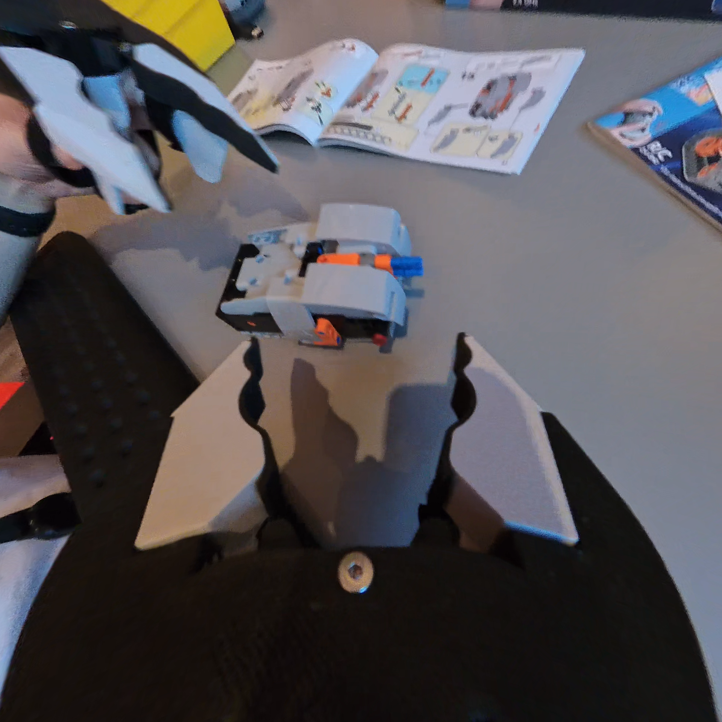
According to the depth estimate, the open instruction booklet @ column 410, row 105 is 257 mm from the camera.
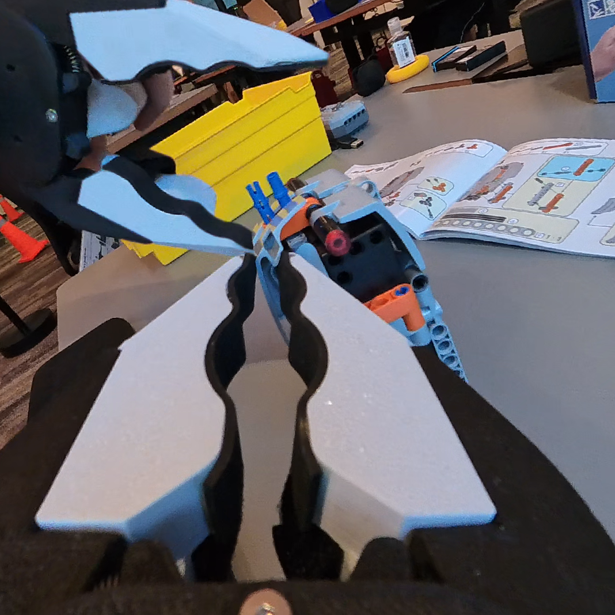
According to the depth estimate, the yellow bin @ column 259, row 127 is 542 mm from the camera.
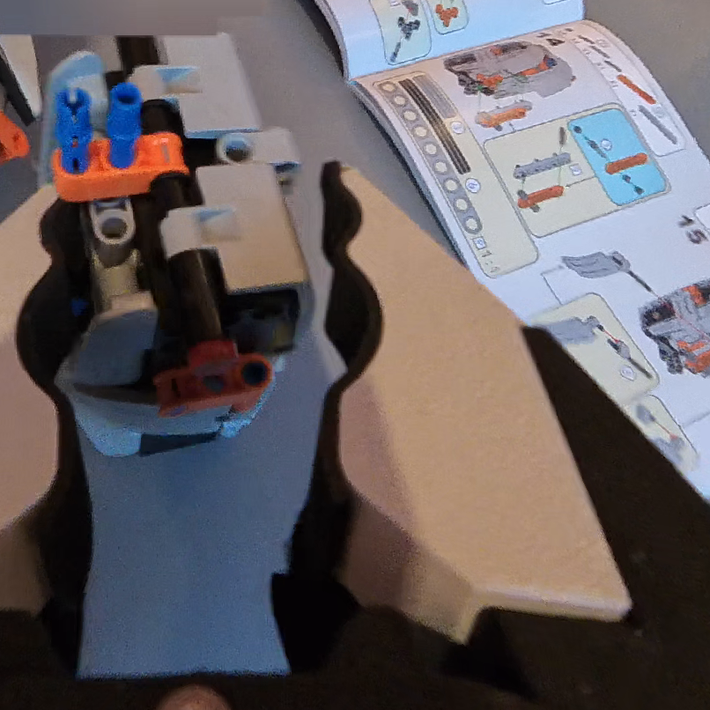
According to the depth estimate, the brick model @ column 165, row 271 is 116 mm from the camera.
